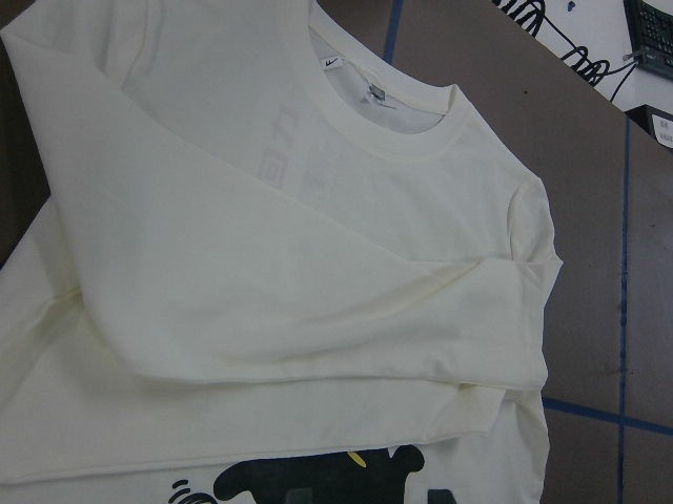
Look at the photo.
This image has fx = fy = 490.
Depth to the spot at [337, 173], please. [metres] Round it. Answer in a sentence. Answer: From where the picture was taken, the spot at [337, 173] is about 0.38 metres away.
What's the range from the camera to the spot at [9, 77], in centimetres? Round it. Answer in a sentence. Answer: The spot at [9, 77] sits 26 centimetres from the camera.
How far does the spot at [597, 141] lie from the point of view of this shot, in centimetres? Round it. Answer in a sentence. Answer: The spot at [597, 141] is at a depth of 61 centimetres.
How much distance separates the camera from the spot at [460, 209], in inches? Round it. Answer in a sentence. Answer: Seen from the camera, the spot at [460, 209] lies at a depth of 18 inches.
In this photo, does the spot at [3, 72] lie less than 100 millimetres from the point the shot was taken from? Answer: No
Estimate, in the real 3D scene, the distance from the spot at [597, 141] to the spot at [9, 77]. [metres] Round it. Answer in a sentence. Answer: As the crow flies, the spot at [597, 141] to the spot at [9, 77] is 0.61 metres.
